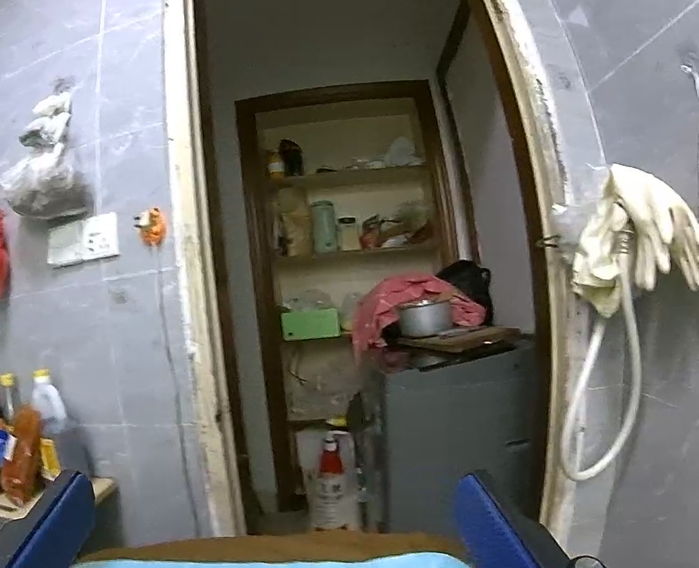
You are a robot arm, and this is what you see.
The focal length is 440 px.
### For this image, determine the depth of pixel (118, 92). Measure in centimeters. Roughly is fine. Digits only.
76

### Tell me how far it is between pixel (616, 250) and pixel (243, 517). Measure in centimeters. Roughly is fine. Digits only.
87

### What's the camera's distance to pixel (616, 250) in centimeters? Roughly is fine. Digits only.
60

### Pick the nearer of pixel (77, 365) and pixel (437, 531).
pixel (77, 365)

### Check whether the distance from the camera to pixel (272, 214) exceeds 400 cm.
no

### Compute the depth difference, pixel (403, 128) minus pixel (243, 517). Measure in centimeters. Roughly is fine. Digits only.
133

### How far is it from pixel (272, 214) over to pixel (403, 128) in centimeters? Roughly is fine. Digits only.
81

